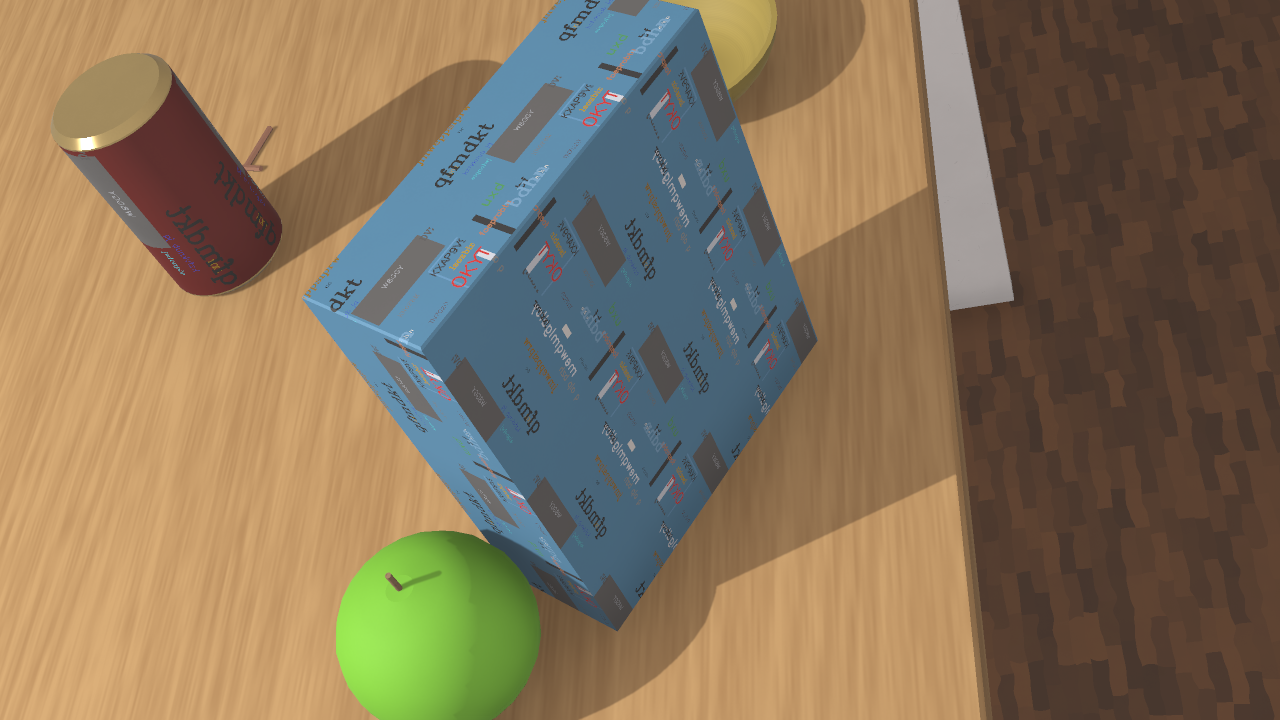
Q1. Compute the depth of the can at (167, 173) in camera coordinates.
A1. 74.8 cm

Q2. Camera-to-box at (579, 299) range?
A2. 52.6 cm

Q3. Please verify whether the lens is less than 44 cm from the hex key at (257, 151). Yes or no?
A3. no

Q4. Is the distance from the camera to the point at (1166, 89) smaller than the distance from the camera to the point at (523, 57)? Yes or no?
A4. no

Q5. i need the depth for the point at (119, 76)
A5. 74.9 cm

